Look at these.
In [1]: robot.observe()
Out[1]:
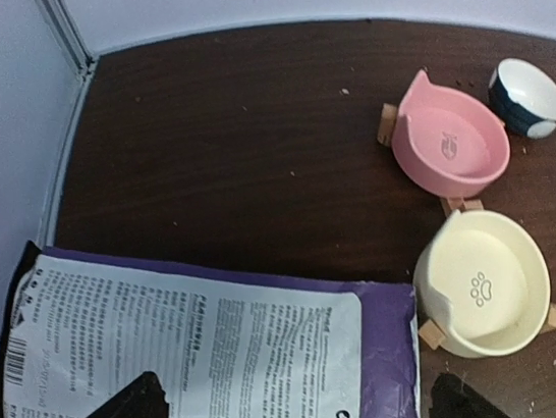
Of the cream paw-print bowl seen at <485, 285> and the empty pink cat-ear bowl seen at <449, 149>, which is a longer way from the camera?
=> The empty pink cat-ear bowl
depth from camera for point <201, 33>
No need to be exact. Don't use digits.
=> Four hundred eighty-seven millimetres
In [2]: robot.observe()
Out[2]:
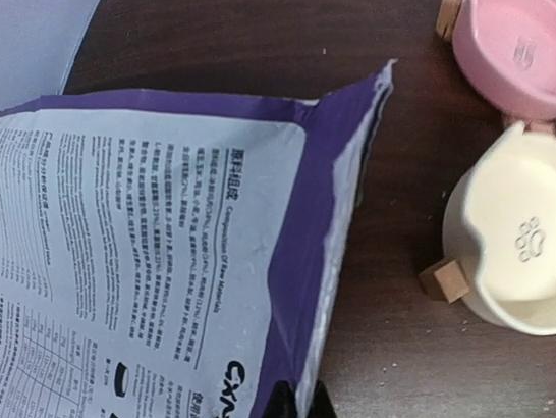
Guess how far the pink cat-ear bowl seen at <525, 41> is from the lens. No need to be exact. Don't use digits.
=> Two hundred fifteen millimetres
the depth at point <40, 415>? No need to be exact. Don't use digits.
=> One hundred seventy-eight millimetres
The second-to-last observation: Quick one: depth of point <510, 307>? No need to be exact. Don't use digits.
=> Two hundred fifty millimetres
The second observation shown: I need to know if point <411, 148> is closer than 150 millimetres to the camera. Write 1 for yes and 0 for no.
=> 0
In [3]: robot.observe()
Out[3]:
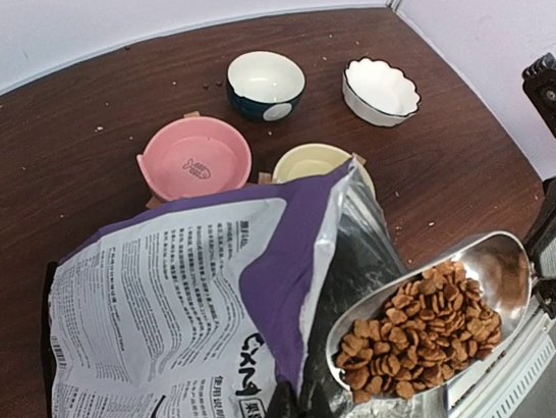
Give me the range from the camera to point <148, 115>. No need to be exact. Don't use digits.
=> Four hundred seventy millimetres
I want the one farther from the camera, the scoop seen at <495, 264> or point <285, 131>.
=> Point <285, 131>
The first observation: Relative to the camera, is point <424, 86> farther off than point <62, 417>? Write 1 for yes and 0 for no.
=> 1
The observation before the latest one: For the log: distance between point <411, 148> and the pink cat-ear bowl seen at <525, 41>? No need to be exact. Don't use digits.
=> One hundred fifty millimetres
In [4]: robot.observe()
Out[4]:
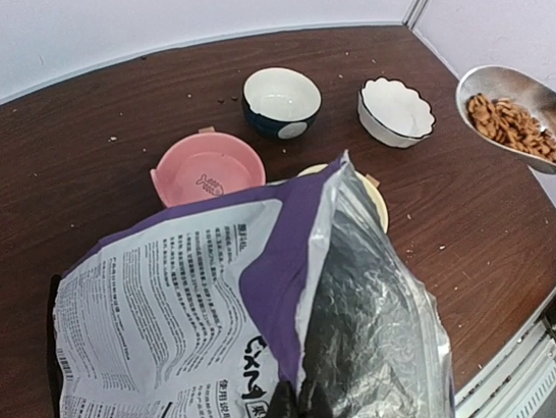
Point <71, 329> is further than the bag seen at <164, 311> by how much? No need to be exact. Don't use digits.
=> Forty-one millimetres
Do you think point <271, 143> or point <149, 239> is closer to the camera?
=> Point <149, 239>
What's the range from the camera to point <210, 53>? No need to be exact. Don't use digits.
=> Five hundred seventy-three millimetres
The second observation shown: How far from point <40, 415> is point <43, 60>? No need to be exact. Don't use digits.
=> Three hundred seventy-two millimetres
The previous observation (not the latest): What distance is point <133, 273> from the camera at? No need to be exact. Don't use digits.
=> One hundred ninety-four millimetres
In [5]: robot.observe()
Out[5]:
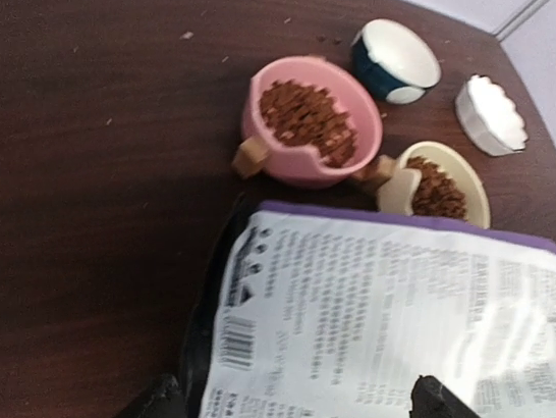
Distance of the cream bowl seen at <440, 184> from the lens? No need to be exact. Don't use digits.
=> Three hundred twenty-two millimetres
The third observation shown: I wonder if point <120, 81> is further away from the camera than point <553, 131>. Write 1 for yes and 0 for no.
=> 1
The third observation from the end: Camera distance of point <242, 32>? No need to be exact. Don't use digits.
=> Five hundred ninety-nine millimetres
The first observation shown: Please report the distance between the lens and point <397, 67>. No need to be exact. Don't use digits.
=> Four hundred thirty-three millimetres
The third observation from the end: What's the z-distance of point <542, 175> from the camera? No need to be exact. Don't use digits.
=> Six hundred thirty-four millimetres
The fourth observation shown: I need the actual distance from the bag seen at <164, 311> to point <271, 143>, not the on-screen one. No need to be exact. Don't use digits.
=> Three hundred fifty-one millimetres
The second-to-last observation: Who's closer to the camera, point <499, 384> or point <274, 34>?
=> Point <499, 384>
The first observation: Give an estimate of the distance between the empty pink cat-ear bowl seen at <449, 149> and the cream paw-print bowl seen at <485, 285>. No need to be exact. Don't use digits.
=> One hundred fifty-one millimetres
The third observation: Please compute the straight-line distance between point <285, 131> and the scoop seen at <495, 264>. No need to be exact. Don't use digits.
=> Three hundred ninety-two millimetres
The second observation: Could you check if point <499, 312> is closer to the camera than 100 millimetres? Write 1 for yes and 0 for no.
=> 0
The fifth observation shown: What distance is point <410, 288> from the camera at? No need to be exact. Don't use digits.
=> One hundred sixty-seven millimetres
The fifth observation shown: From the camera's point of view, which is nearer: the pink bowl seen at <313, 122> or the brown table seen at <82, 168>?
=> The brown table
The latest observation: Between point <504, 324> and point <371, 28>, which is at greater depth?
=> Point <371, 28>
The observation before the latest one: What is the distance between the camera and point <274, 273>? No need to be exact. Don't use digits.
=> One hundred thirty-eight millimetres
